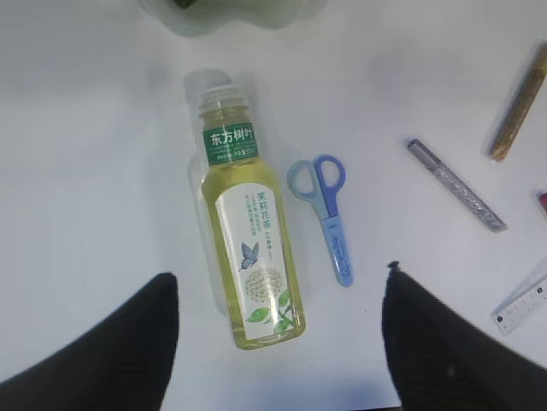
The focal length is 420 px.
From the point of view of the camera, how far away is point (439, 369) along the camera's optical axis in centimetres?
8.5

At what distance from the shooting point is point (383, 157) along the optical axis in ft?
1.302

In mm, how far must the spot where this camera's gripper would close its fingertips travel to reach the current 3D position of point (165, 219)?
261

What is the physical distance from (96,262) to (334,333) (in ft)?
0.735

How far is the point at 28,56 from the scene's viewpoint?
1.104ft

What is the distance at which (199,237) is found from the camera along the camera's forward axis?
0.369 meters

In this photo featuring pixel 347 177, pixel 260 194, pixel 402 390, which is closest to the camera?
pixel 402 390

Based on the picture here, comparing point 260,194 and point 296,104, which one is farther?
point 296,104

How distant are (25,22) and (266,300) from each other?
28.9 cm

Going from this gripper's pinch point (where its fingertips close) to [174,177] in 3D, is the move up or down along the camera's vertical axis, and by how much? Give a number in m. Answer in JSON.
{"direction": "up", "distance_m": 0.043}

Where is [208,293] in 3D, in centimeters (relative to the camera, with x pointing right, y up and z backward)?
(-5.9, -9.0, -37.4)

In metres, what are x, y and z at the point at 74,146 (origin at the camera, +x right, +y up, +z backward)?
(-0.163, 0.036, -0.346)

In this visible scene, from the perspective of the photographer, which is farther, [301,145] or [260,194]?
[301,145]

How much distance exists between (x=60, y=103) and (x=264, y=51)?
174 mm

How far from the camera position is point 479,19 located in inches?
16.05

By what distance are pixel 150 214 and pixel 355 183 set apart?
0.187m

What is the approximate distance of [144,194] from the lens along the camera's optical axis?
35.8 centimetres

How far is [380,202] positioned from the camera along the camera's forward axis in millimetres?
399

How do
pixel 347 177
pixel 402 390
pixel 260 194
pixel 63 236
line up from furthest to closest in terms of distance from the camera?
1. pixel 347 177
2. pixel 63 236
3. pixel 260 194
4. pixel 402 390

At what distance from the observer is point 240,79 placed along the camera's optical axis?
368 millimetres

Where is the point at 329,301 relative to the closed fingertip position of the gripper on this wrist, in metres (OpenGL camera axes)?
(0.050, -0.072, -0.275)

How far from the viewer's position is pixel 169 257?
1.199 ft

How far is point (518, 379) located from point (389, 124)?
34.7 cm

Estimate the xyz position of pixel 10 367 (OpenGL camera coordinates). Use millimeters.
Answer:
(-216, -145, -348)

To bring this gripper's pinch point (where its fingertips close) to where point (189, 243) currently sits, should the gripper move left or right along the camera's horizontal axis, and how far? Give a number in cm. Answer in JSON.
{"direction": "left", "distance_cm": 7.6}

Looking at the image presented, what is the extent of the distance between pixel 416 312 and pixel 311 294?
0.999 ft
